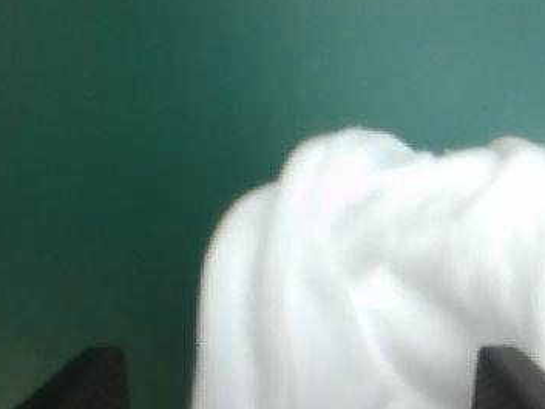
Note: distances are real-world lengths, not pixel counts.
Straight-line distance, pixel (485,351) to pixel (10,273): 12 centimetres.
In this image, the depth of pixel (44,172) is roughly 19 centimetres.
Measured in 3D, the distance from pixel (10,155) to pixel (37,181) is 1 centimetre.
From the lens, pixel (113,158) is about 18 centimetres away.
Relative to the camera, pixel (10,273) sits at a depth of 19 centimetres.
